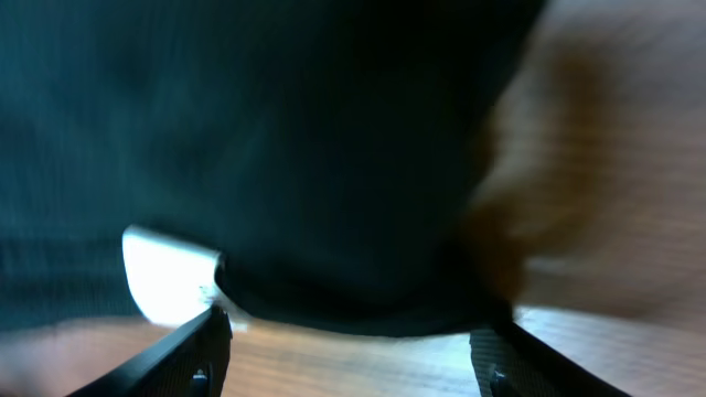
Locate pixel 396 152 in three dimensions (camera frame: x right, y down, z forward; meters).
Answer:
(0.013, -0.012, 0.097)

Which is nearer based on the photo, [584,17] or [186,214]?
[584,17]

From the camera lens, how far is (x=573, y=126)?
82mm

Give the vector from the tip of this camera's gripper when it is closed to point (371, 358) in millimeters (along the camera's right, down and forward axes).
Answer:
(8, 26, 40)

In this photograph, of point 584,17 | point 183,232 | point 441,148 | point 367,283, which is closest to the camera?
point 584,17

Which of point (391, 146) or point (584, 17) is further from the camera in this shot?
point (391, 146)

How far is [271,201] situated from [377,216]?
0.114 feet

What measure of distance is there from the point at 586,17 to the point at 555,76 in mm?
12

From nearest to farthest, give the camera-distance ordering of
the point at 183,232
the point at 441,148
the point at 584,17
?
the point at 584,17 < the point at 441,148 < the point at 183,232

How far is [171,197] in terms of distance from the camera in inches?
5.22

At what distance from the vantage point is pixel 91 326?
0.709 feet

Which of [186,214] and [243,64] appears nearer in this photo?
[243,64]

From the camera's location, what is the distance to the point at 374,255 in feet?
0.362

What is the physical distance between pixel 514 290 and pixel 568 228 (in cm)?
2.3

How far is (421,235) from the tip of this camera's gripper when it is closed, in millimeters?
33

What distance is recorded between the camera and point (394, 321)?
11.7 cm

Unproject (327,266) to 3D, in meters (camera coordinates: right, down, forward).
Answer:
(-0.007, 0.023, 0.117)

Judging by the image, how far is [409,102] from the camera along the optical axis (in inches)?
3.57

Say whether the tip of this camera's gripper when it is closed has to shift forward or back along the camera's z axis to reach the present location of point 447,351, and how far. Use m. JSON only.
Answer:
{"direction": "forward", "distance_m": 0.025}

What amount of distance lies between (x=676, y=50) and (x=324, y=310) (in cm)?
11.3

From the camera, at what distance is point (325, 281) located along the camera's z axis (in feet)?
0.393

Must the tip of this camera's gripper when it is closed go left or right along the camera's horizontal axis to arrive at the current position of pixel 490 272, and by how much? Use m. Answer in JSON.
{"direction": "right", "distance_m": 0.041}

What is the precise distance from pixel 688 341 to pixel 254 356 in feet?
0.499

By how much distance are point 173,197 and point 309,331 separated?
7.3cm

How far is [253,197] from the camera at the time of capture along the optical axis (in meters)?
0.117

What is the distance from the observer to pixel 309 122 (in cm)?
10.0

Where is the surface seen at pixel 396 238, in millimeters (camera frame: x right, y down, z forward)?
(14, 12, 107)
